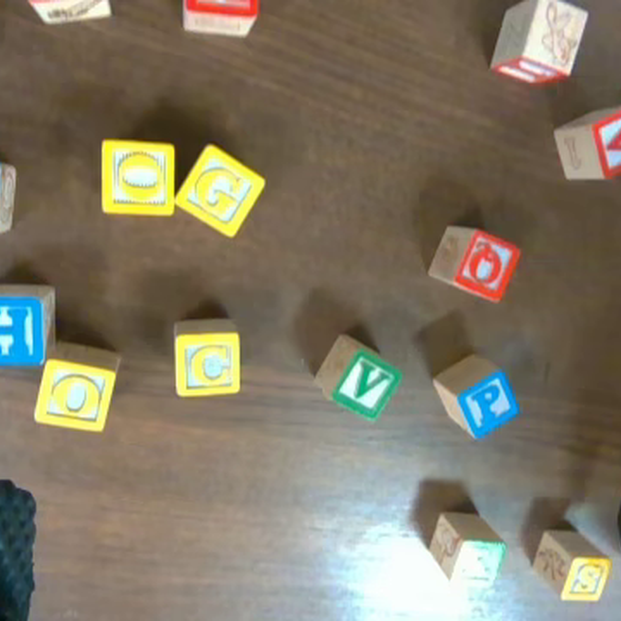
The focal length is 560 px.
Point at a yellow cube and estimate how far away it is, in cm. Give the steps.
Position in the image: (223, 188)
Opposite edges: (192, 173), (250, 209)
Size in pixels = √((250 − 192)² + (209 − 173)²) = 68 px
Actual size ≈ 3.0 cm
Depth = focal length × actual size / size in pixels = 560 × 3.0 / 68 = 24.7 cm
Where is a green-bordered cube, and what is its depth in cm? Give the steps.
Position in the image: (356, 378)
Opposite edges: (327, 358), (389, 399)
Size in pixels = √((389 − 327)² + (399 − 358)²) = 74 px
Actual size ≈ 3.9 cm
Depth = focal length × actual size / size in pixels = 560 × 3.9 / 74 = 29.5 cm
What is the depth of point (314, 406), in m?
0.319
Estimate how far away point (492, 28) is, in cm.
29.7
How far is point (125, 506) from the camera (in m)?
0.304
